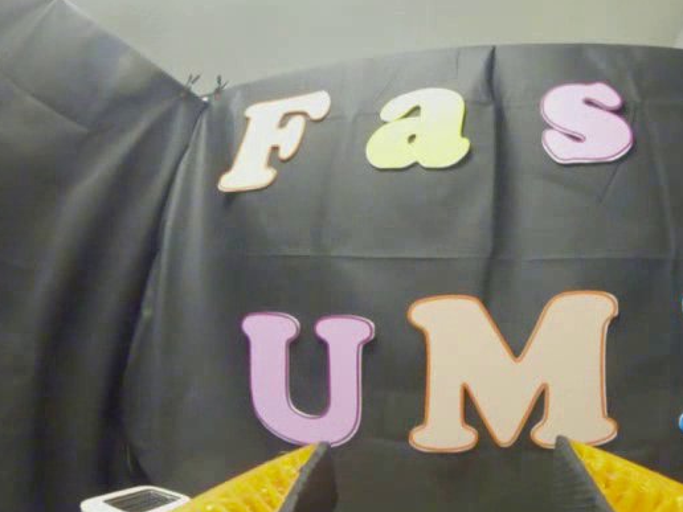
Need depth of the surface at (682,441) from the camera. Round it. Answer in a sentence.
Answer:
The surface at (682,441) appears at a camera distance of 0.47 metres.
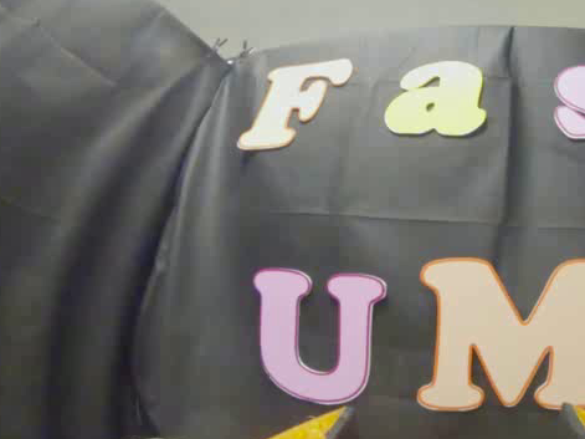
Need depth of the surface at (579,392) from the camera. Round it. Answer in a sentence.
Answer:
The surface at (579,392) appears at a camera distance of 0.46 metres.
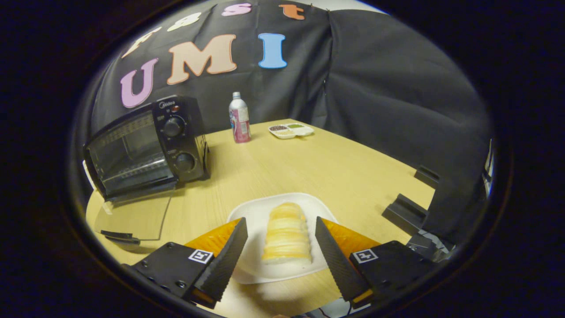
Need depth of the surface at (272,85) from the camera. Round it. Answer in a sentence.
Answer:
The surface at (272,85) appears at a camera distance of 0.65 metres.
